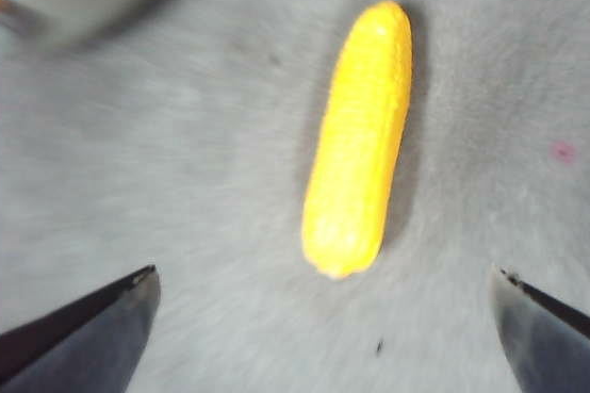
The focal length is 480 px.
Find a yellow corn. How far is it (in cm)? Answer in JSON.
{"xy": [362, 125], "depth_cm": 22.7}
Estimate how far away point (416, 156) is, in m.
0.25
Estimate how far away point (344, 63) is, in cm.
23.7
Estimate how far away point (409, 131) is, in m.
0.26
